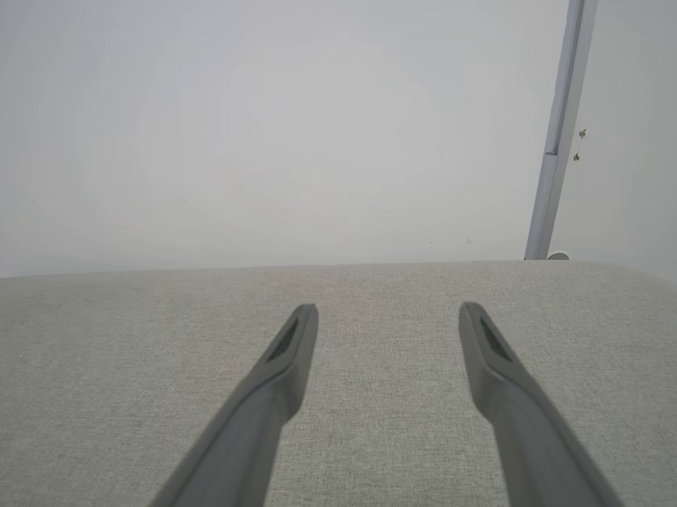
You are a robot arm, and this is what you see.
extra depth of the spot at pixel (218, 246) over the spot at pixel (496, 486): 44.5 centimeters.
extra depth of the spot at pixel (147, 344) over the spot at pixel (448, 422): 10.6 centimeters.
extra depth of the spot at pixel (438, 236) over the spot at pixel (245, 434): 52.2 centimeters.
direct distance the spot at pixel (660, 466)–the spot at pixel (147, 344): 39.9 centimeters.
camera range to the spot at pixel (660, 466): 18.5 centimeters.
Euclidean the spot at pixel (448, 422)–the spot at pixel (218, 246): 51.0 centimeters.
